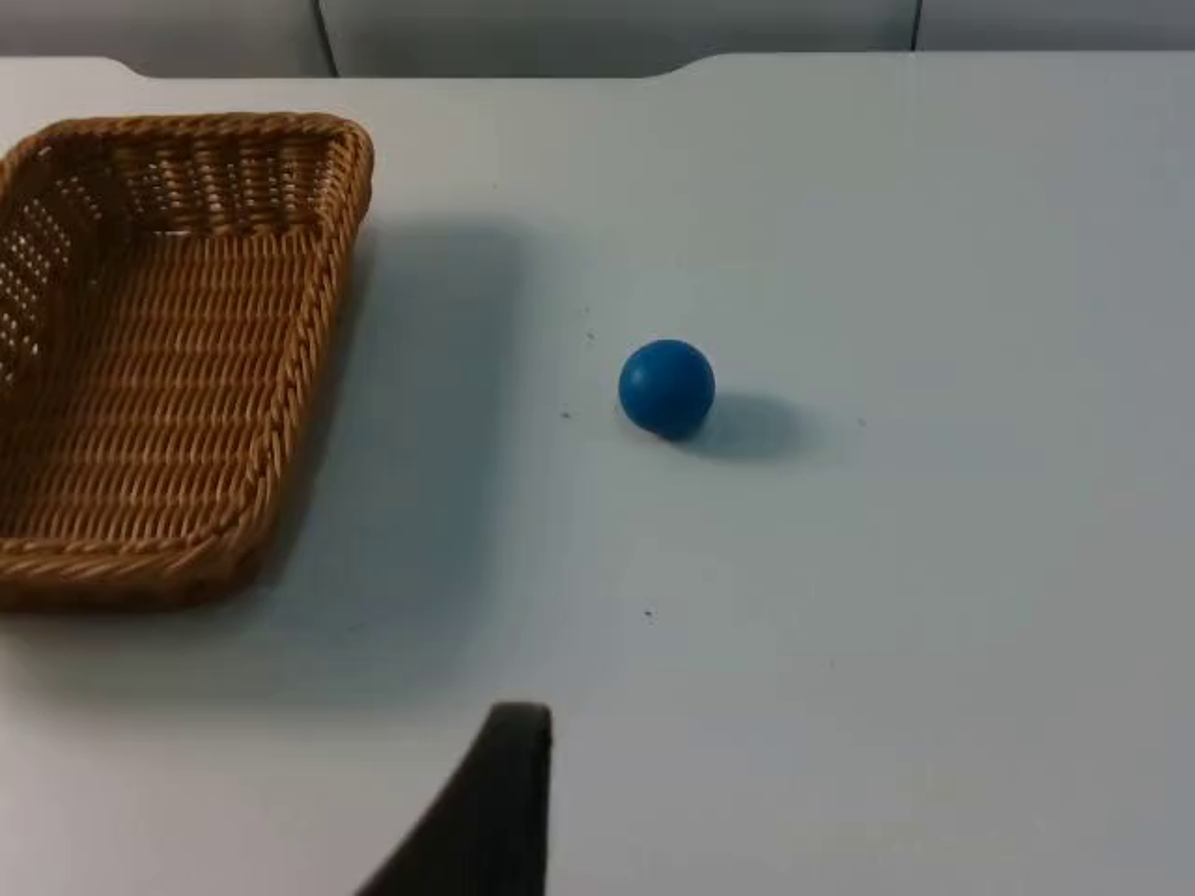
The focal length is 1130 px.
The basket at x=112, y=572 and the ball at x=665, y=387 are 24.0 cm apart.
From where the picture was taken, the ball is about 50.5 cm away.
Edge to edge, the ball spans 4.4 cm.
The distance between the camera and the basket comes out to 44.7 cm.
